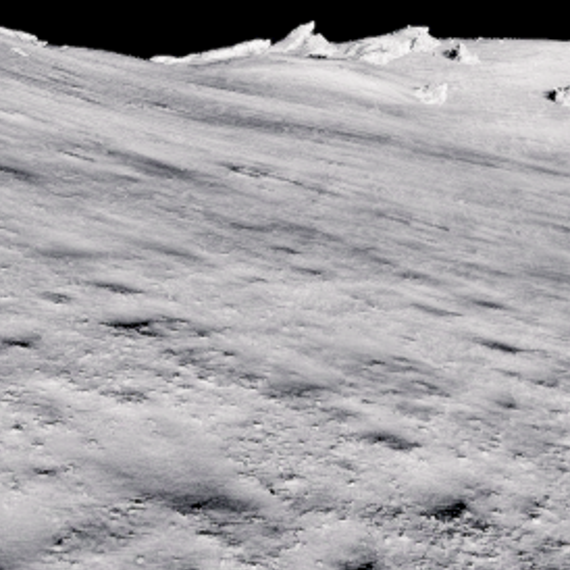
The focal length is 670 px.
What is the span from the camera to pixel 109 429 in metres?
6.03

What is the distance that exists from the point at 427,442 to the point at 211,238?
238 inches

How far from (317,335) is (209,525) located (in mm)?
4192

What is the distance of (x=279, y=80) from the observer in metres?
66.9

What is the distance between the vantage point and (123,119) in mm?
21051

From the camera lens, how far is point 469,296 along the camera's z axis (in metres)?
12.4

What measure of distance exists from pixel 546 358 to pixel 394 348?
2738 millimetres

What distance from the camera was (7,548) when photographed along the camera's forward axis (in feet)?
14.8

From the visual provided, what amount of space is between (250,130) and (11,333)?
20.5m

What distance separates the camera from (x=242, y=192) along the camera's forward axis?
51.1ft

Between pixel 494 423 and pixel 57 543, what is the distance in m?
5.20

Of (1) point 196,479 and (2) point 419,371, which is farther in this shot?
(2) point 419,371

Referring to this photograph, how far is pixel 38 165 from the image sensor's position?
13449 millimetres

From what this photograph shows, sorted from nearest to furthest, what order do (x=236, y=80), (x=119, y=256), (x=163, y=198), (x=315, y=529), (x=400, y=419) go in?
(x=315, y=529) → (x=400, y=419) → (x=119, y=256) → (x=163, y=198) → (x=236, y=80)

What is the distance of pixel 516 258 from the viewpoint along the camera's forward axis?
1604 centimetres

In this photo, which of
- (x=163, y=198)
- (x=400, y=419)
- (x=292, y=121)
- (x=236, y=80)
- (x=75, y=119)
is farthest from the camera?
(x=236, y=80)

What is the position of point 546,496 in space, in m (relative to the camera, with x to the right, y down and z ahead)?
(2.62, 2.11, 6.70)

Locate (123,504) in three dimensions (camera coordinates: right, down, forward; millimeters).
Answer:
(-1230, 1674, 5180)

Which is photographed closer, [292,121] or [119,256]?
[119,256]

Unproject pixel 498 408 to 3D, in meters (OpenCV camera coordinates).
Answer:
(2.66, 1.53, 8.31)

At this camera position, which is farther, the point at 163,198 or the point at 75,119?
the point at 75,119

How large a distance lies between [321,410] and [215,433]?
53.9 inches

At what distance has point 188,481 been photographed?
221 inches
